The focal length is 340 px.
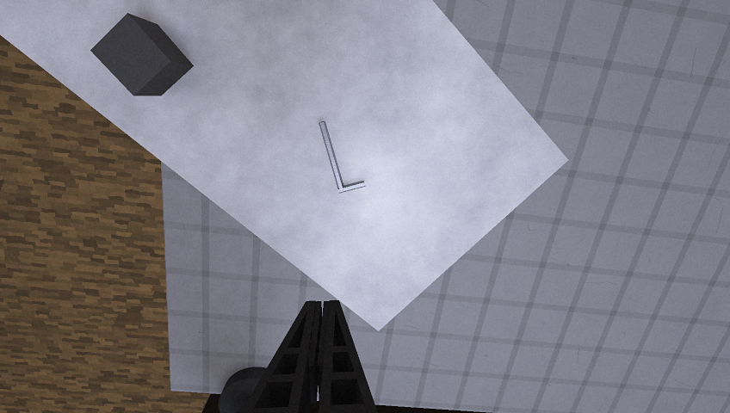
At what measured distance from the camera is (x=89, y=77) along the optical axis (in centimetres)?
32.3

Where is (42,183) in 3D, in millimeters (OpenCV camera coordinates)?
(-1185, -84, 1256)

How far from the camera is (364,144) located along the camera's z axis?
1.161 ft

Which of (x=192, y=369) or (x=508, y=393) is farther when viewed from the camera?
(x=508, y=393)

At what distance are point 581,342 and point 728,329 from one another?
197 mm

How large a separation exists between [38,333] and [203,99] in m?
1.775

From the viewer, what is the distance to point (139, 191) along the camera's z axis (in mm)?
1281

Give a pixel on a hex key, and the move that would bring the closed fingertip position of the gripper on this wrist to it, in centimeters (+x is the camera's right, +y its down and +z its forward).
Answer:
[335,163], offset (-1.5, -8.6, 22.2)

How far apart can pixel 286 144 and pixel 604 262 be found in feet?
1.300

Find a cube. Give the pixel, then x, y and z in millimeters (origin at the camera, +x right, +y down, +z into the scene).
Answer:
[141, 57], at (-183, -122, 280)

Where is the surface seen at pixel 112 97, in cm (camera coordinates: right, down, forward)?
(-24.3, -10.5, 32.9)

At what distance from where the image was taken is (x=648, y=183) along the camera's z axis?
0.383m

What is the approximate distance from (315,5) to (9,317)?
1920mm

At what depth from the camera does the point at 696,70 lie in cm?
34.7

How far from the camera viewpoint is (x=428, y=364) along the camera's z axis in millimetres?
446

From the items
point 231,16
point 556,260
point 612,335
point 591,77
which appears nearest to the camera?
point 231,16

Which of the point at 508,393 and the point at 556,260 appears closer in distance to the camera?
the point at 556,260

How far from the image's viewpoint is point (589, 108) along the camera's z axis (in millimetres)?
354

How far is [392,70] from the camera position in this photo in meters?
0.333
